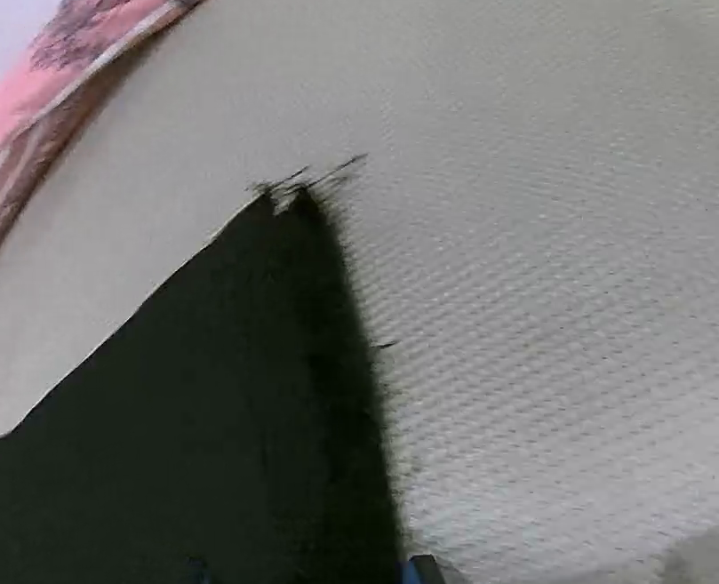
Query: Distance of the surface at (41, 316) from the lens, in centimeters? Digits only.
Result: 29.3
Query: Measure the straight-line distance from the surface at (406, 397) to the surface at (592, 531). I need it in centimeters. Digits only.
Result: 5.2
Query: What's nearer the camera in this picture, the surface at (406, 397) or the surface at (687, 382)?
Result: surface at (687, 382)
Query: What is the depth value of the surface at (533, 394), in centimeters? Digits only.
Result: 10.3
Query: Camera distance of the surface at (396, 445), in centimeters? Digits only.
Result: 11.8
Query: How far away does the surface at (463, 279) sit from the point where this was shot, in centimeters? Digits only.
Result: 12.4
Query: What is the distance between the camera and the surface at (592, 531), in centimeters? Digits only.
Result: 8.4
